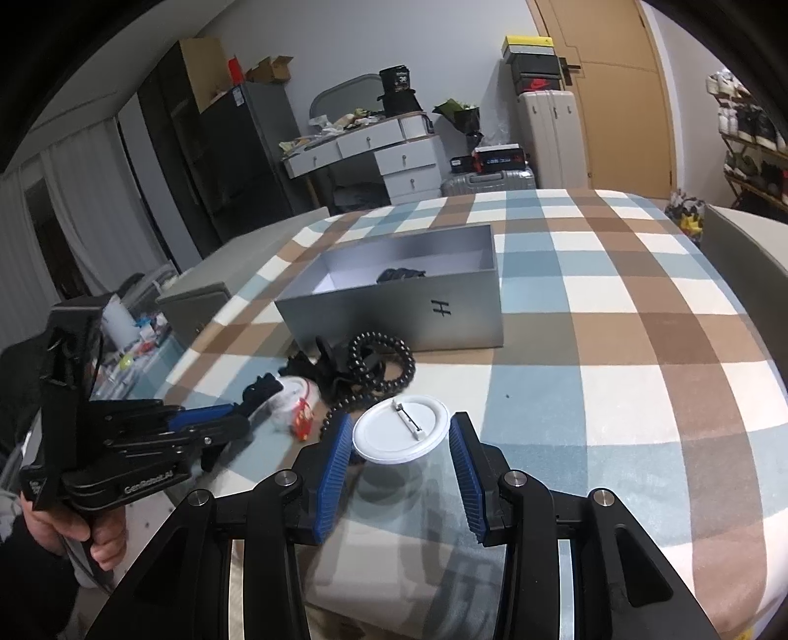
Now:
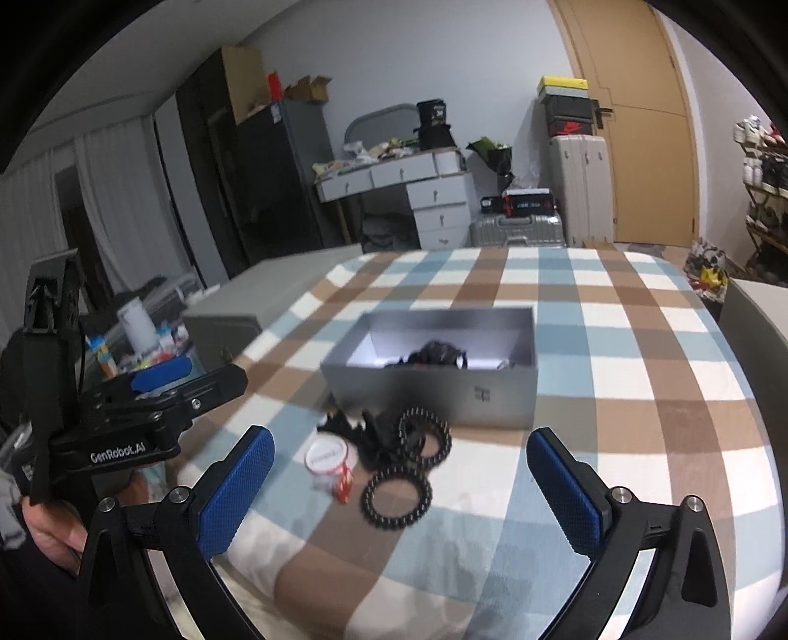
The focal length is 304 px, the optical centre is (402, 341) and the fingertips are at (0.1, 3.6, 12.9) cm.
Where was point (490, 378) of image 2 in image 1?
[446, 286]
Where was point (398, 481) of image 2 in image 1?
[358, 411]
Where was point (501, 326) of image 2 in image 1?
[462, 248]
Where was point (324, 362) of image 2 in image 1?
[280, 299]
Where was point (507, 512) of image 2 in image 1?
[482, 431]
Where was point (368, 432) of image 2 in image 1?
[323, 360]
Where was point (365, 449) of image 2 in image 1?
[323, 382]
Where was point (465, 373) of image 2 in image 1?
[418, 283]
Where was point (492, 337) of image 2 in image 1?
[453, 259]
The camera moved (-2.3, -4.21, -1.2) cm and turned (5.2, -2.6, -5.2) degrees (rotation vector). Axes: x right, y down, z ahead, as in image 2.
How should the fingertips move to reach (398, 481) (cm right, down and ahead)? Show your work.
Match in image 1: (358, 411)
Lens distortion: too large to triangulate
Depth by eye ≈ 21.7 cm
Right of the camera ≈ -0.3 cm
Down from the camera ≈ 10.9 cm
From the fingertips = (right, down, depth) - fingertips = (-0.3, 10.9, 21.7) - (0.1, 3.6, 12.9) = (-0.4, 7.3, 8.8) cm
Is that point where the fingertips would close? no
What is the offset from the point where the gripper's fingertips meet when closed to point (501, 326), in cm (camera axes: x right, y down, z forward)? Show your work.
Match in image 1: (462, 248)
Lens distortion: too large to triangulate
Depth by eye ≈ 29.0 cm
Right of the camera ≈ 9.9 cm
Down from the camera ≈ -1.4 cm
From the fingertips = (right, down, depth) - fingertips = (9.9, -1.4, 29.0) - (0.1, 3.6, 12.9) = (9.8, -5.0, 16.1) cm
Is that point where the fingertips would close? no
